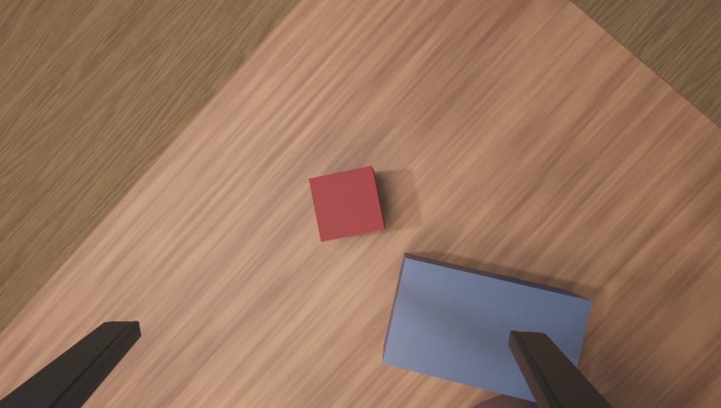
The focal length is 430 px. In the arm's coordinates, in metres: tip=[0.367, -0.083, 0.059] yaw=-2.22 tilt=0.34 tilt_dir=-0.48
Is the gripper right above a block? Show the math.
Block: at (347, 203)
Going straight down, the gripper lands at: (358, 272)
Offset right in the picture: about -0.003 m
Offset up in the picture: about 0.032 m
Picture right, in the arm's axes = (cos(yaw), sin(yaw)) = (cos(-2.22), sin(-2.22)) = (-0.605, -0.797)
Picture up, in the arm's axes = (-sin(yaw), cos(yaw)) = (0.797, -0.605)
Move = offset right * picture right + offset up * picture up = -0.003 * (-0.605, -0.797) + 0.032 * (0.797, -0.605) = (0.027, -0.017) m
New position = tip + move = (0.367, -0.083) + (0.027, -0.017) = (0.394, -0.100) m
Distance to move = sqrt(0.027^2 + (-0.017)^2) = 0.032 m
Lined up (within 0.02 m)? 0.032 >= 0.02, so no
